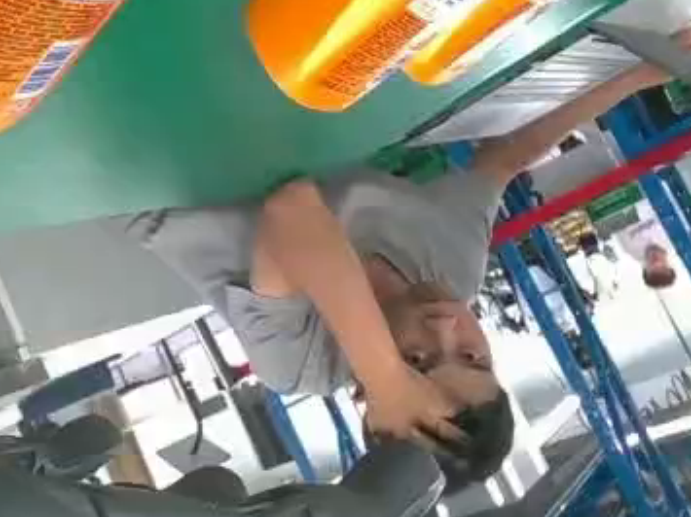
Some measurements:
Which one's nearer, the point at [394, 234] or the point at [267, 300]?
Comparing how far the point at [394, 234] and the point at [267, 300] are from the camera, the nearer is the point at [267, 300].
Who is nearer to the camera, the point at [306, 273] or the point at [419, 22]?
Measured from the camera, the closer of the point at [306, 273] and the point at [419, 22] is the point at [419, 22].
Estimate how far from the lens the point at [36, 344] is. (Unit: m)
In this image, the depth of the point at [36, 344] is roughly 1.4 metres.
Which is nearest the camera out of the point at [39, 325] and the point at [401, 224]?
The nearer to the camera, of the point at [39, 325] and the point at [401, 224], is the point at [401, 224].
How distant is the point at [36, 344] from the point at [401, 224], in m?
Between the point at [401, 224] and the point at [36, 344], the distance is 0.7 metres.
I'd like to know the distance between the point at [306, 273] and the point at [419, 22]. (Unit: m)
The actual distance between the point at [306, 273] and the point at [419, 22] is close to 0.6 metres.
